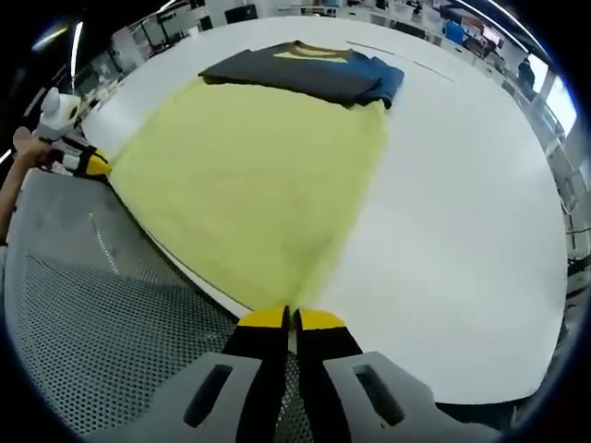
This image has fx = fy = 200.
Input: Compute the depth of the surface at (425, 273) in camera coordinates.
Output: 11.7 centimetres
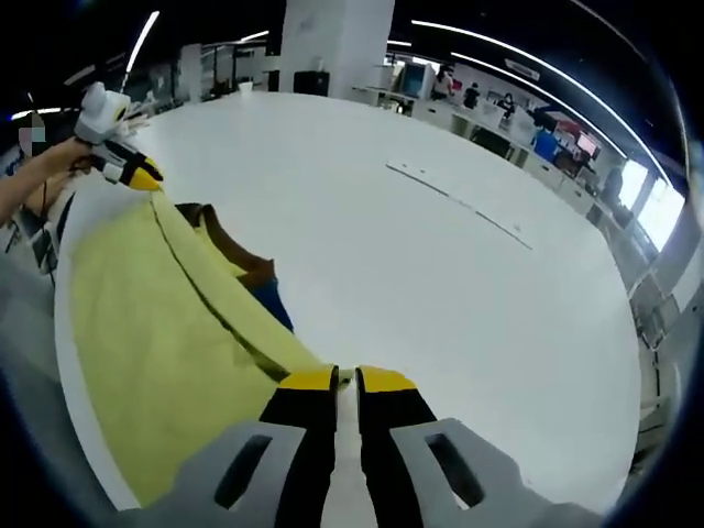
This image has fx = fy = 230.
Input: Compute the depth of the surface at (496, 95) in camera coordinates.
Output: 381.3 centimetres
